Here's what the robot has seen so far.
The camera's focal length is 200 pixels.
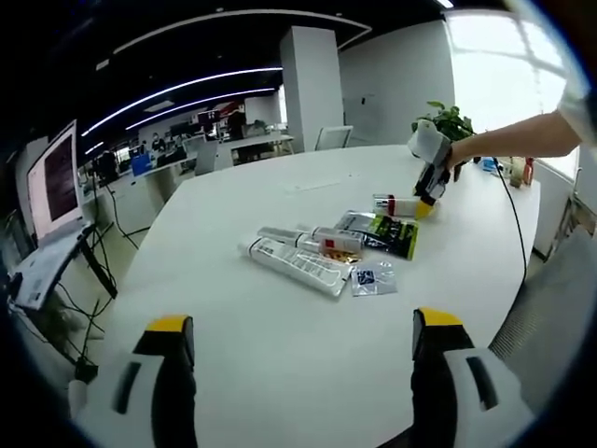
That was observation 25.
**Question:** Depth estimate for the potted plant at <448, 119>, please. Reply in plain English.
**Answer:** Measured from the camera, the potted plant at <448, 119> is 67.7 centimetres away.

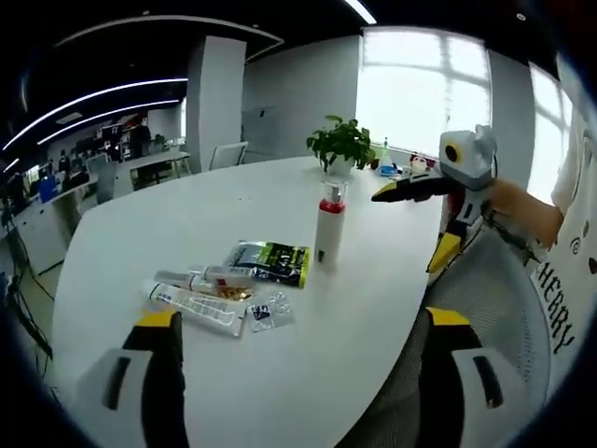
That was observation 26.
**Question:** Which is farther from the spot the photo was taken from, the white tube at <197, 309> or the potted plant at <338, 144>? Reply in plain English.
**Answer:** From the camera's viewpoint, the farther of the white tube at <197, 309> and the potted plant at <338, 144> is the potted plant.

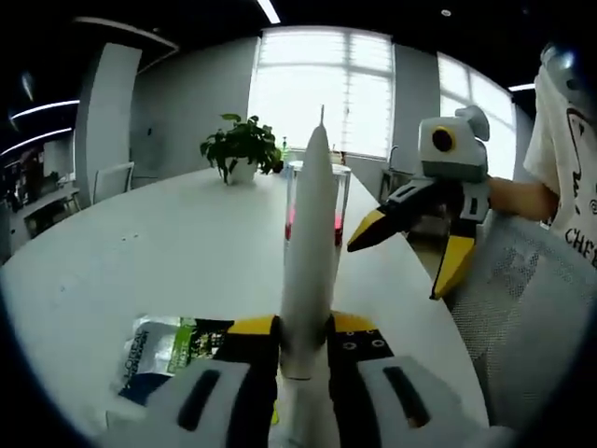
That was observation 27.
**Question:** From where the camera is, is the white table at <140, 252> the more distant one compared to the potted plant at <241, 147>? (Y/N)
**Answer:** N.

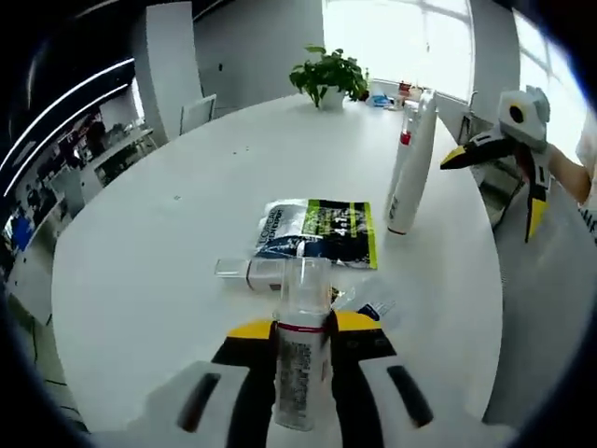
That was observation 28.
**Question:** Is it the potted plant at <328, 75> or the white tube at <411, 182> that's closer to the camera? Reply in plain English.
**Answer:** Depth-wise, of the potted plant at <328, 75> and the white tube at <411, 182>, the nearer is the white tube.

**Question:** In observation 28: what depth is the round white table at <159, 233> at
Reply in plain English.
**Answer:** Seen from the camera, the round white table at <159, 233> lies at a depth of 27.7 centimetres.

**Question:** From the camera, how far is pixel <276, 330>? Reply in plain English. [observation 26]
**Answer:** From where the picture was taken, pixel <276, 330> is about 24.3 centimetres away.

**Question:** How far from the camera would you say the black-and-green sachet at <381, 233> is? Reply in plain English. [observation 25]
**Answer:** The picture puts the black-and-green sachet at <381, 233> at a depth of 34.5 centimetres.

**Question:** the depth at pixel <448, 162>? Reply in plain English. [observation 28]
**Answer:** Measured from the camera, pixel <448, 162> is 21.0 centimetres away.

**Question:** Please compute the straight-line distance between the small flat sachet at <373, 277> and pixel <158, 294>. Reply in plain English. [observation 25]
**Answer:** The distance separating the small flat sachet at <373, 277> and pixel <158, 294> is roughly 34.9 centimetres.

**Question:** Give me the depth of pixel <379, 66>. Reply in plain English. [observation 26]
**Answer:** The distance between the camera and pixel <379, 66> comes out to 183.4 centimetres.

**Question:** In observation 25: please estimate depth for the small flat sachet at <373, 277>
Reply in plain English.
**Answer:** From where the picture was taken, the small flat sachet at <373, 277> is about 25.9 centimetres away.

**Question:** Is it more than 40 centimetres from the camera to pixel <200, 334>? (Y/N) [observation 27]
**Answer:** N.

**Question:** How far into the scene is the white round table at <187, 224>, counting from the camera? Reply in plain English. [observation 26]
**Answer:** From the look of it, the white round table at <187, 224> is 48.8 centimetres from the camera.

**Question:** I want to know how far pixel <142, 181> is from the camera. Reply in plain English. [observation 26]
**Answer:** Pixel <142, 181> appears at a camera distance of 237.8 centimetres.

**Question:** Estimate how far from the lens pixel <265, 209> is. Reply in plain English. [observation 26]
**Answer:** The z-distance from the camera to pixel <265, 209> is 60.2 centimetres.

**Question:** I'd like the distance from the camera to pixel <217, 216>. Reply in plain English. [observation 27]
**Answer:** Pixel <217, 216> sits 47.2 centimetres from the camera.

